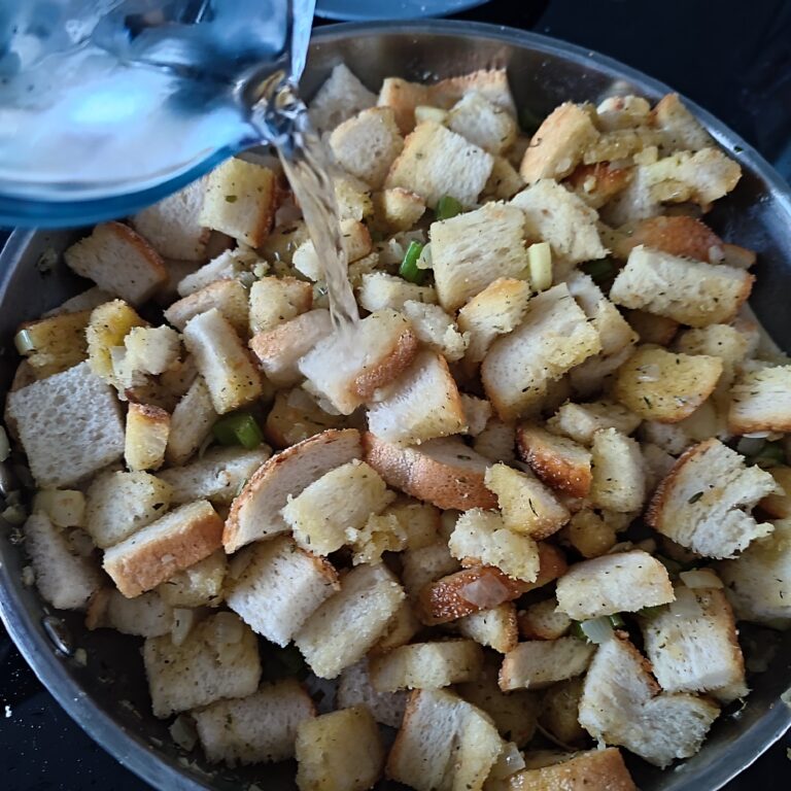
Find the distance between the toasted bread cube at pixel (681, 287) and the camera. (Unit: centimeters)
42 cm
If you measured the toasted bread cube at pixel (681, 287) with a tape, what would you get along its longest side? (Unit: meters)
0.04 m
